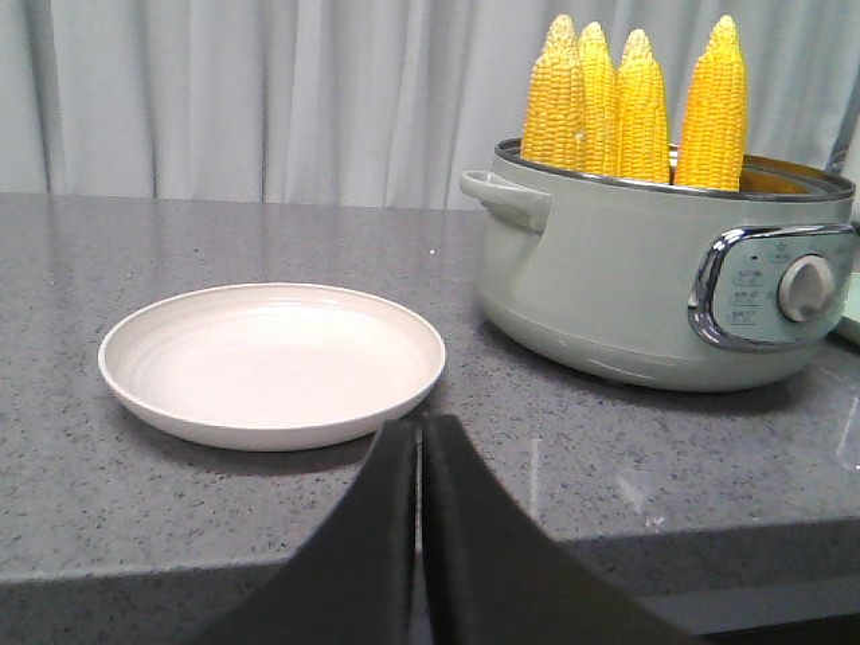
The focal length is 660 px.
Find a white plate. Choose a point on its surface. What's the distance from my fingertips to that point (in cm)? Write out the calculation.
Where the fingertips would meet: at (414, 461), depth ≈ 12.0 cm
White plate: at (270, 366), depth ≈ 41.0 cm
Forward = object depth - fingertip depth = 41.0 - 12.0 = 29.0 cm
Right of the fingertips ≈ -8.8 cm
Down from the fingertips ≈ 1.4 cm
Straight-line distance = √(forward² + right² + down²) = √(29.0² + (-8.8)² + 1.4²) = 30.3 cm
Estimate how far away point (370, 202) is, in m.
0.89
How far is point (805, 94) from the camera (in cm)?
95.4
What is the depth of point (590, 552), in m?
0.30
